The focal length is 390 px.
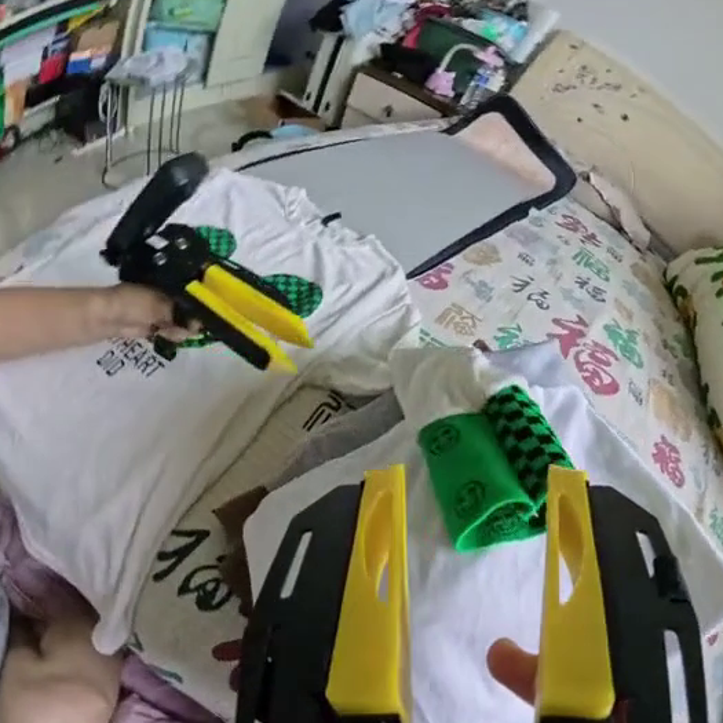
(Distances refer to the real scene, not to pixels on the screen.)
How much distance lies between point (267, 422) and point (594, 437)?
0.383 m

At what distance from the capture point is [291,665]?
0.058m

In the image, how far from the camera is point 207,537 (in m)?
0.391

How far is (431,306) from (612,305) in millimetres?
648

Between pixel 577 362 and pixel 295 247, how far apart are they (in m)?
0.605

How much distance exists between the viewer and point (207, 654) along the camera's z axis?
0.321 metres

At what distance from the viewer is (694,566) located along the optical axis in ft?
0.626

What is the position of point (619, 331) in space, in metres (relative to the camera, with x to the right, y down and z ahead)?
(0.682, -0.121, 0.914)

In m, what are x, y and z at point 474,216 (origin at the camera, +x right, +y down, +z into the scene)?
(0.279, -0.401, 1.015)

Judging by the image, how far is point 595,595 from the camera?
0.184ft

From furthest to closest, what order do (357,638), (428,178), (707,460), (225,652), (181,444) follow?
1. (428,178)
2. (707,460)
3. (181,444)
4. (225,652)
5. (357,638)

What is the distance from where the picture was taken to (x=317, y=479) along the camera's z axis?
330 mm

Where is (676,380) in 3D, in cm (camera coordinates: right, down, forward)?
(90.7, -0.1, 89.3)

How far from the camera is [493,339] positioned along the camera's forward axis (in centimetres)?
70.6

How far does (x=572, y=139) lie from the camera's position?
1.666 metres

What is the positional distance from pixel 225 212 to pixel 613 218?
1490 mm

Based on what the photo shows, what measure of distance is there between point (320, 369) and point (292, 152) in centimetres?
71.0

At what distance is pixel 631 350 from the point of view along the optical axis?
0.880 m

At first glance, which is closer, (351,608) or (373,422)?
(351,608)

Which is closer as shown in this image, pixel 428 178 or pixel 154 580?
pixel 154 580

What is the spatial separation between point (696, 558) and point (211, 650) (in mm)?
475

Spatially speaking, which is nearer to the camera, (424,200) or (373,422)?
(373,422)

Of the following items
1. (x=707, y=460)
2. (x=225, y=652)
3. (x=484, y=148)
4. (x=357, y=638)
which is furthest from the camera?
(x=484, y=148)
